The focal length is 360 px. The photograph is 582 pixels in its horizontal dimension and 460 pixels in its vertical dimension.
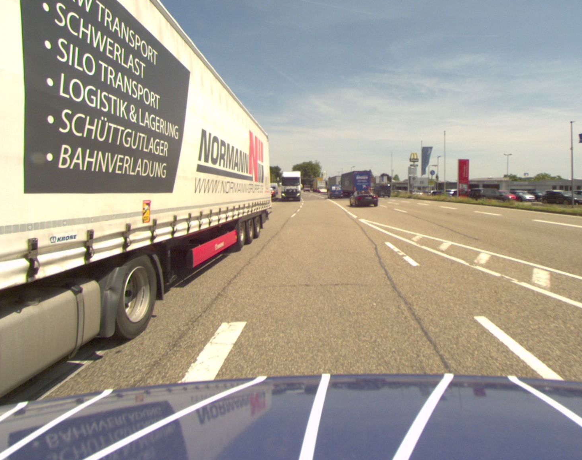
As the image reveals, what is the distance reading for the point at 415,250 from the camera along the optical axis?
29.2 ft

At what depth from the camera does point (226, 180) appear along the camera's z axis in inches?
302

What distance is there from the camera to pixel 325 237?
1192 centimetres

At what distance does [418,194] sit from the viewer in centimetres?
4467

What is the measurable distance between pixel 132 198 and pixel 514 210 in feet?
70.1

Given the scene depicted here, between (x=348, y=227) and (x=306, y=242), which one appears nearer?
(x=306, y=242)

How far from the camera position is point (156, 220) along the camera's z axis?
4.51 meters

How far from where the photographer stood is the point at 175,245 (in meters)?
5.21

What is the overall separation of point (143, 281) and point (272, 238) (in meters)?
8.68

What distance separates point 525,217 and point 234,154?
45.8 ft

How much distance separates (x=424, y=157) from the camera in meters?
46.5

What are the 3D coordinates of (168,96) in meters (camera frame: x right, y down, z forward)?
(-1.60, -1.77, 4.83)

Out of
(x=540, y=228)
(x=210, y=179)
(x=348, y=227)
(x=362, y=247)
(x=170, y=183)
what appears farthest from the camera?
(x=348, y=227)

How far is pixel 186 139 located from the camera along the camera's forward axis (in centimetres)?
532

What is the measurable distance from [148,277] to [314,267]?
4.06 meters

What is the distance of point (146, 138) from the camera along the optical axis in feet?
13.5

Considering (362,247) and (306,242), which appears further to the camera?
(306,242)

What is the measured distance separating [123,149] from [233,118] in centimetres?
525

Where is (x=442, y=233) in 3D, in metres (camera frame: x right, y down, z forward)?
(4.99, 0.13, 11.54)

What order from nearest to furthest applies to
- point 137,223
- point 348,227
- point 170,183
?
1. point 137,223
2. point 170,183
3. point 348,227

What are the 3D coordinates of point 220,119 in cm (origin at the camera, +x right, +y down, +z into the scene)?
(-141, -225, 735)

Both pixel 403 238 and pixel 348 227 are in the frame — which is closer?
pixel 403 238

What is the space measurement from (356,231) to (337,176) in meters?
64.9
